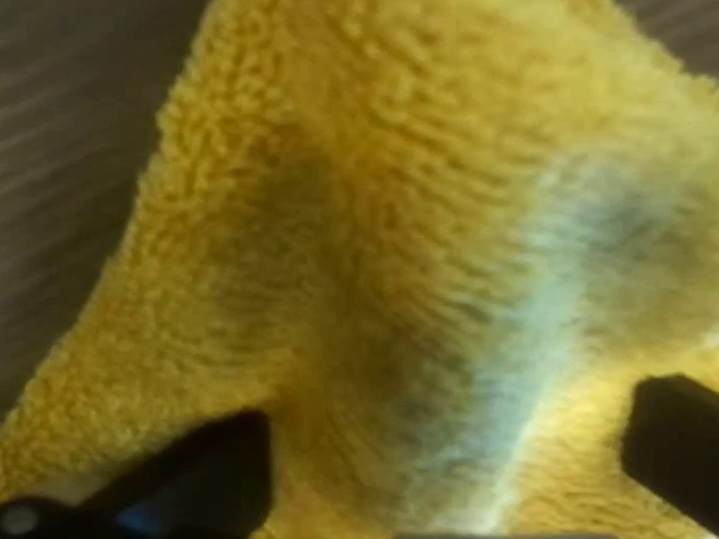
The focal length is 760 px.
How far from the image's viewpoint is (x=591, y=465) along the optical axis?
0.148m

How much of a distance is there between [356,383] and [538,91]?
0.056 m

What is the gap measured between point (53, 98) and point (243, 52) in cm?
2.9

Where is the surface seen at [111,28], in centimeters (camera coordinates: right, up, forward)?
(-3.5, 3.4, 10.6)

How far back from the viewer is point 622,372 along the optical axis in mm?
142

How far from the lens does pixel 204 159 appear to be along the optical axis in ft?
0.373

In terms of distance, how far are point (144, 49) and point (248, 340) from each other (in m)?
0.051

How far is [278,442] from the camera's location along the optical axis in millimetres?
138

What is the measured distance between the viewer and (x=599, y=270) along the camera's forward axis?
0.130m

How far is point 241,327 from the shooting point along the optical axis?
5.04 inches

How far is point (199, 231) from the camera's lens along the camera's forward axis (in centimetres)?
11.8

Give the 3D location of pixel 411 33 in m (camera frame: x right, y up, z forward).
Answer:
(0.007, 0.033, 0.107)

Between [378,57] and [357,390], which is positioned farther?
[357,390]

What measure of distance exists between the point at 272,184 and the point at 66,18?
0.038 metres

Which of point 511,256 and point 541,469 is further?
point 541,469

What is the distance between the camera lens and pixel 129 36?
0.107m

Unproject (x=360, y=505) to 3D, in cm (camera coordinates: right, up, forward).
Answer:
(0.0, -4.4, 14.0)

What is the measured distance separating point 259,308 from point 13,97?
5.1cm

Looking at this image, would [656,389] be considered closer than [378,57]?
No

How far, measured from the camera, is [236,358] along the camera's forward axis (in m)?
0.130
